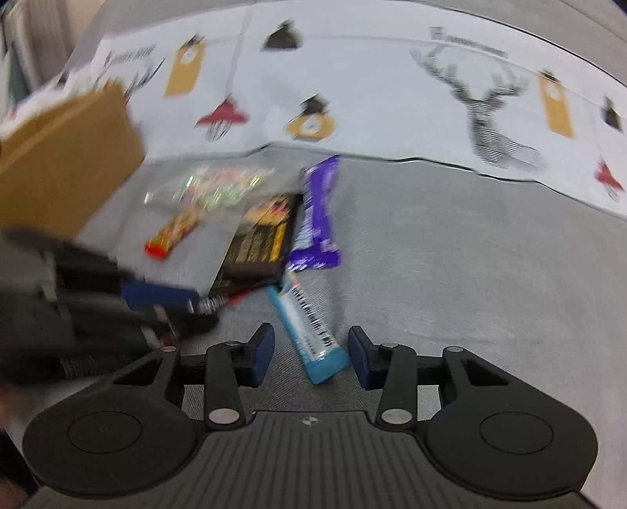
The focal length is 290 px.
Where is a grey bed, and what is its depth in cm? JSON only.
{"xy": [470, 282], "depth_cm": 19.2}
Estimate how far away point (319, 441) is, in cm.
5.1
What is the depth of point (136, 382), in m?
0.07
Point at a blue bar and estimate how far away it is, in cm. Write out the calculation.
Location: (308, 331)
Edges: (289, 336), (320, 317)
Size in pixels = sqrt((320 - 289)^2 + (336 - 317)^2) = 36 px
Real size ≈ 2.2 cm
Depth = focal length * real size / size in pixels = 290 * 2.2 / 36 = 17.7 cm
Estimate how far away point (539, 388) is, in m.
0.13
